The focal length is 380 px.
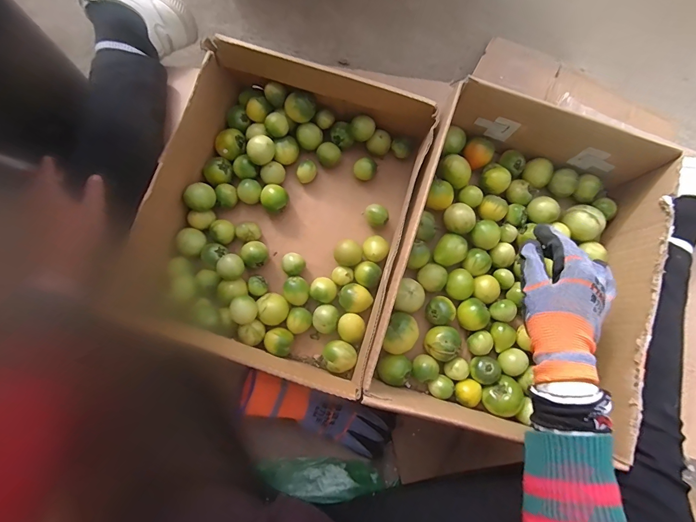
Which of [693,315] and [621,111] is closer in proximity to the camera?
[693,315]

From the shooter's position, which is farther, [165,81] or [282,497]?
[165,81]

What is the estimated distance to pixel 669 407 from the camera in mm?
394

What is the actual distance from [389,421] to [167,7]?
648mm

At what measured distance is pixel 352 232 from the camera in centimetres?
51.1

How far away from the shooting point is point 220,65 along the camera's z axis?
17.68 inches

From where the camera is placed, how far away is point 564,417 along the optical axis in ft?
0.973

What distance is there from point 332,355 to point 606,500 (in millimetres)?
282

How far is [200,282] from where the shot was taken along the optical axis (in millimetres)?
449

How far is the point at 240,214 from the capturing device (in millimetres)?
498

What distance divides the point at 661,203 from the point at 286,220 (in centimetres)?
44.3

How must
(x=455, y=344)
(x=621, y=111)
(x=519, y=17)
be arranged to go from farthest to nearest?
1. (x=519, y=17)
2. (x=621, y=111)
3. (x=455, y=344)

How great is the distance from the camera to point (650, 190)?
1.451ft

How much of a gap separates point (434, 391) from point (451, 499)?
0.377 ft

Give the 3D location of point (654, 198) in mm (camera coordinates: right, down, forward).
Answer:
(356, -73, 431)

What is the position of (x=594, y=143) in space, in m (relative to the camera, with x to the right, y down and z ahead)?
(0.297, -0.142, 0.449)

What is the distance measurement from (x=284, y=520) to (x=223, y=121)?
18.03 inches

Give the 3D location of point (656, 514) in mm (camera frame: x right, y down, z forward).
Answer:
(298, 245, 354)

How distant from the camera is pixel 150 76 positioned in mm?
511

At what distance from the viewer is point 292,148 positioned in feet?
1.624

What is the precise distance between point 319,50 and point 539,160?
41.4 centimetres

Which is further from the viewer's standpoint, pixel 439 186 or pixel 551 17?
pixel 551 17

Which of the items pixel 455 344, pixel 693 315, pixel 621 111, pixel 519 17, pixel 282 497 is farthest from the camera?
pixel 519 17
